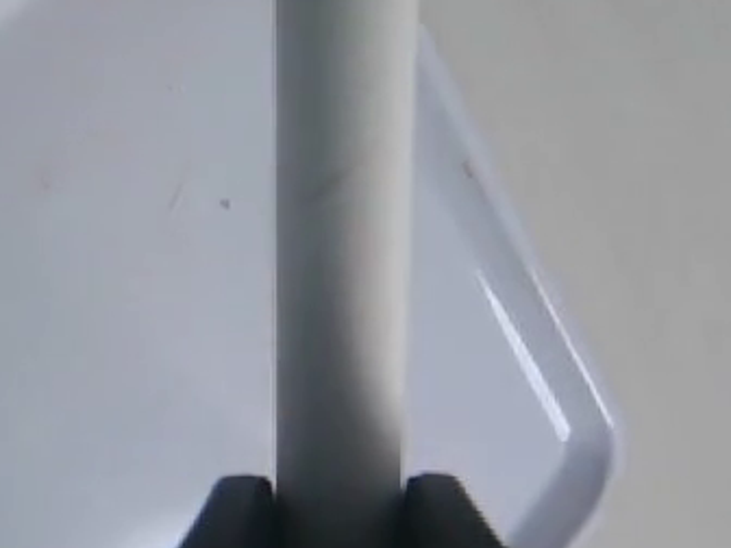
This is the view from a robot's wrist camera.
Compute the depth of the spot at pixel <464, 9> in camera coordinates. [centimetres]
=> around 30.8 cm
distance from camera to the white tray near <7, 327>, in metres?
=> around 0.242 m
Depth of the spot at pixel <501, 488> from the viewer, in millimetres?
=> around 357 mm
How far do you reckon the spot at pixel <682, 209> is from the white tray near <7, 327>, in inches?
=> around 9.8 in
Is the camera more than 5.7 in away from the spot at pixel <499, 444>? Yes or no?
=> yes
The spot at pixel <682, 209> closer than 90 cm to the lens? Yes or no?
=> yes
